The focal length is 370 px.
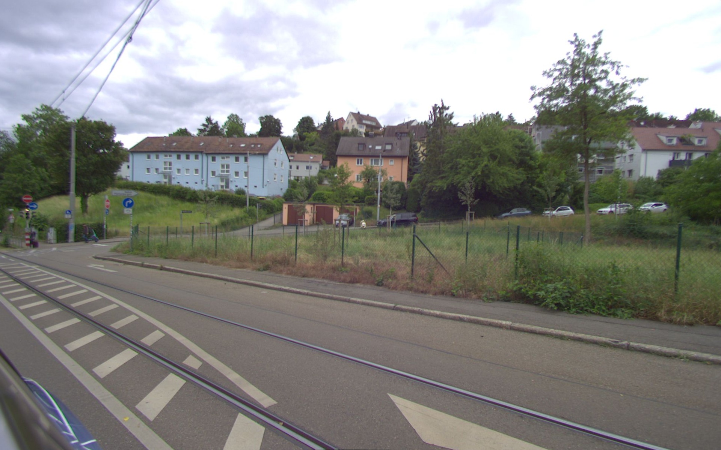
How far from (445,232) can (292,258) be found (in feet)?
66.2

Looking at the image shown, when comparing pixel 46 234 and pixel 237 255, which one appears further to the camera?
pixel 46 234

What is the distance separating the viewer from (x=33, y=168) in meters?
66.9

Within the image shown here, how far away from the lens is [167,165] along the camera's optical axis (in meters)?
73.9

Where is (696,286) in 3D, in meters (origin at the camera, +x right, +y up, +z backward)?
(5.71, -1.02, -6.25)

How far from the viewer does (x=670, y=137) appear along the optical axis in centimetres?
6600

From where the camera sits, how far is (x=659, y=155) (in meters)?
65.6

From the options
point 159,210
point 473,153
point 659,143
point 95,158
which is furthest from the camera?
point 659,143

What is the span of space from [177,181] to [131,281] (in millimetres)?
69117

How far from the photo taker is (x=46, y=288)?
9748 mm

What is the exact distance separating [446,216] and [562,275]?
39.2m

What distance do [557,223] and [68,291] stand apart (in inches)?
1413

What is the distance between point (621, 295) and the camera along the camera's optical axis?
6506mm

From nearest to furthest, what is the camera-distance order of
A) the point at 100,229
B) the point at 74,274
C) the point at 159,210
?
the point at 74,274 → the point at 100,229 → the point at 159,210

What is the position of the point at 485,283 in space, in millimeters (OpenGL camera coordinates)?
(2861, -1272, -8192)

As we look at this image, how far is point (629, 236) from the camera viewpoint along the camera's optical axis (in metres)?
31.9

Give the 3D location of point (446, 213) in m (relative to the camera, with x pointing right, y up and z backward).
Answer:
(11.24, 1.25, -46.07)

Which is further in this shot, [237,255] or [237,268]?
[237,255]

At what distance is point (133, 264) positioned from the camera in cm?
1720

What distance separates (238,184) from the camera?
7020 centimetres

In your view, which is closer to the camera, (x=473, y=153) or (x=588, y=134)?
(x=588, y=134)

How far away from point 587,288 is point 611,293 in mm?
493

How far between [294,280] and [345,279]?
161cm
